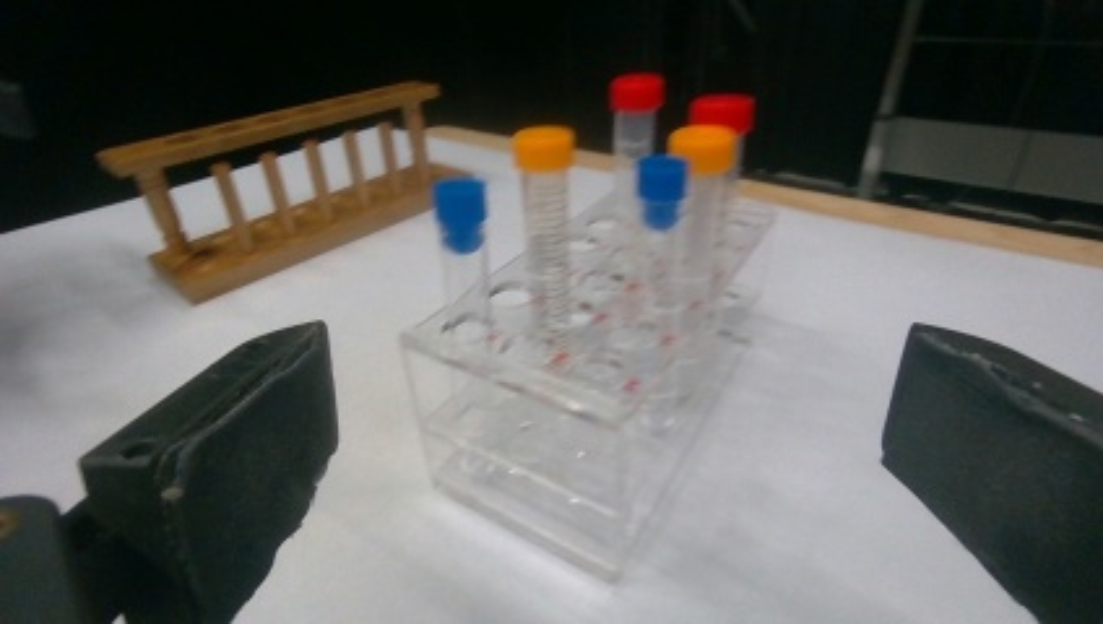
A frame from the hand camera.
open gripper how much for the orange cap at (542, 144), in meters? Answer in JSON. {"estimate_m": 0.020}
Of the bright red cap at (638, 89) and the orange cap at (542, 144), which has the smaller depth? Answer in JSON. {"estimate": "orange cap"}
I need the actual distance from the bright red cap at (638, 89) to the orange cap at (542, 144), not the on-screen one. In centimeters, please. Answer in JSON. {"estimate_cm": 7.1}
